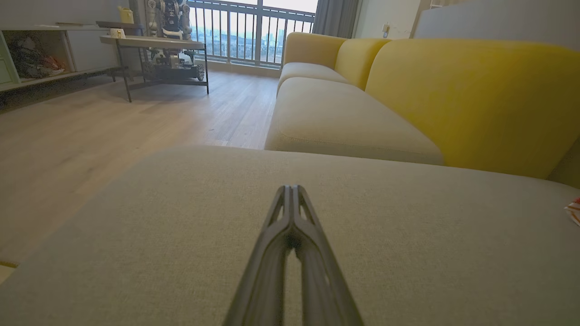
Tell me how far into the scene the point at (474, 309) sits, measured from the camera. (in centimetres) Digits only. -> 20.5
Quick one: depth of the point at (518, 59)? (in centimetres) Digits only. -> 53.8
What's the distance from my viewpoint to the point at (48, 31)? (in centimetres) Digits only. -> 159.1
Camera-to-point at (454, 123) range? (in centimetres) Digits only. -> 69.4
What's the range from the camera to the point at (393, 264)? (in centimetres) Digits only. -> 24.1
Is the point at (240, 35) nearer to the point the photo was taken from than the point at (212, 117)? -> no
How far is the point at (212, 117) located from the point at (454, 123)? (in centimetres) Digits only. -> 143.3
